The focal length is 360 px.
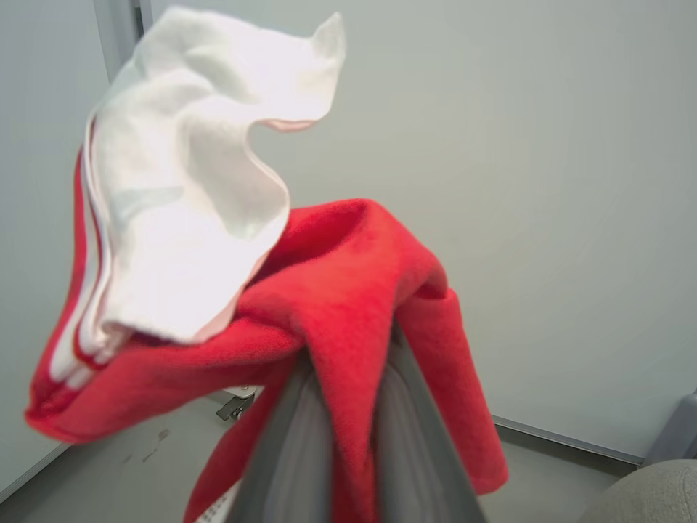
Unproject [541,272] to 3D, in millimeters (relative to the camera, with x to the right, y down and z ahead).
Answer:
(291, 17, 540)

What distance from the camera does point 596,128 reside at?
0.45 m

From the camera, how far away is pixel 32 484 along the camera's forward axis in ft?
1.90

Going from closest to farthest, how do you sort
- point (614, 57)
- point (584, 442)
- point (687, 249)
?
point (614, 57), point (687, 249), point (584, 442)

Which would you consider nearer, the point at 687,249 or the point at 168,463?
the point at 687,249

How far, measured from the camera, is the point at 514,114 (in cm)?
47.1

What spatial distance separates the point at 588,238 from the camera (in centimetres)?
50.0

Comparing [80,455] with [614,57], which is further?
[80,455]

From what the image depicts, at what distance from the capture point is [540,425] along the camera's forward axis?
64.3 centimetres

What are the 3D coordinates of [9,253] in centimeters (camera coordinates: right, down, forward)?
(-44.4, -1.1, 44.2)

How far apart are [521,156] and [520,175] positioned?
0.03 meters

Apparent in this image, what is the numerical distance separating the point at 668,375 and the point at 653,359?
34mm

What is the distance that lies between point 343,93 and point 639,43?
0.37m

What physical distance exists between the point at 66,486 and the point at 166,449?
0.540 ft

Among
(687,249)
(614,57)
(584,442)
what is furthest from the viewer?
(584,442)

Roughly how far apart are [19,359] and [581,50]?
0.84 m

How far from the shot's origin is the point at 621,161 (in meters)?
0.45

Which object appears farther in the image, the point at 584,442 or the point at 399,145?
the point at 584,442

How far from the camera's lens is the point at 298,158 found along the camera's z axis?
0.60 m

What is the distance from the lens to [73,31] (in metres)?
0.45

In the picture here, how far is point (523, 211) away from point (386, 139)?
0.23m

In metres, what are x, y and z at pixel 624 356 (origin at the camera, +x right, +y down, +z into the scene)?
(0.425, 0.146, 0.543)

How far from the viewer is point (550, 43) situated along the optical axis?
0.43 meters
